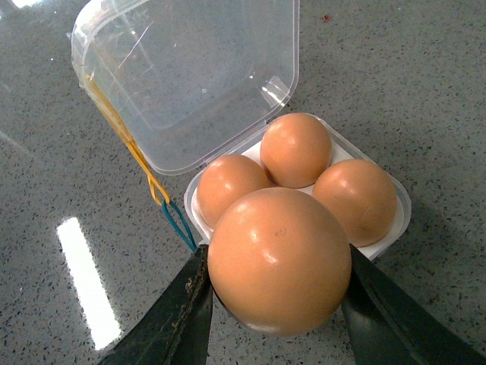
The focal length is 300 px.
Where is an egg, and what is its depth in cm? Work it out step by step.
Location: (279, 255)
Edge pixels: (227, 209), (331, 313)
Size in pixels = √((331 - 227)² + (313 - 209)²) = 147 px
Physical size ≈ 3.9 cm
Depth = focal length × physical size / size in pixels = 300 × 3.9 / 147 = 8.0 cm
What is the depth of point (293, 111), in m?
0.245
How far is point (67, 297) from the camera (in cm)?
20.1
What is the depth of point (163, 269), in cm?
19.6
